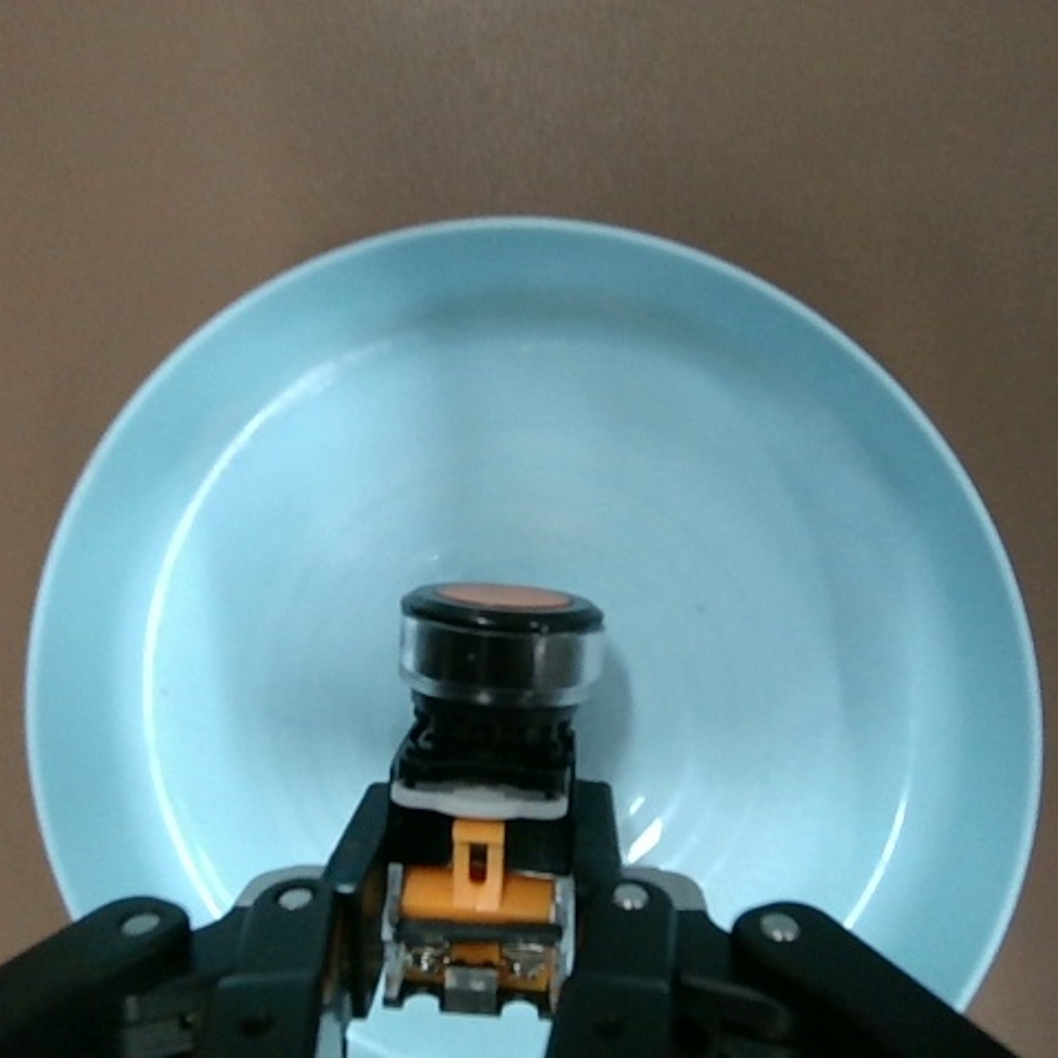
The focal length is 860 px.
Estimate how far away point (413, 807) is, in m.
0.13
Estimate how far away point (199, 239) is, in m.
0.18
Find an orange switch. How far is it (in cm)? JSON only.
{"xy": [499, 664], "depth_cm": 12.8}
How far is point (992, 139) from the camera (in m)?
0.16
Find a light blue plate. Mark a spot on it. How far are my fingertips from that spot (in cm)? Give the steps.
Where the fingertips would meet: pixel (484, 861), depth: about 16.4 cm
Light blue plate: pixel (486, 375), depth: about 16.6 cm
Ahead = object depth - fingertip depth = 16.6 - 16.4 = 0.2 cm
Right of the fingertips: about 0.0 cm
Down from the fingertips: about -9.4 cm
Straight-line distance = sqrt(ahead^2 + right^2 + down^2) = sqrt(0.2^2 + 0.0^2 + (-9.4)^2) = 9.4 cm
